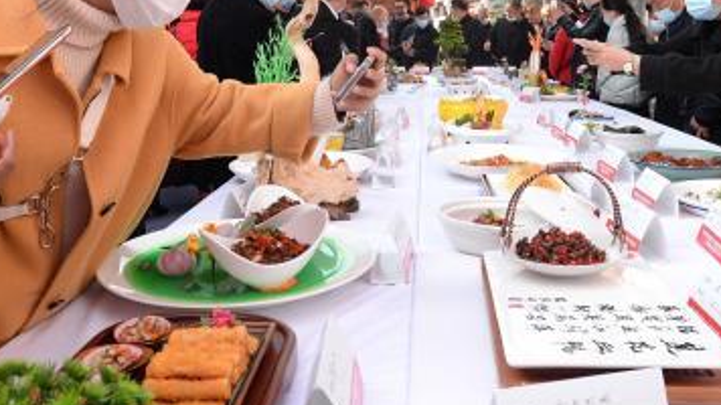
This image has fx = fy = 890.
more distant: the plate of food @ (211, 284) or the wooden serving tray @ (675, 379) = plate of food
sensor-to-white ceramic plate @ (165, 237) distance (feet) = 5
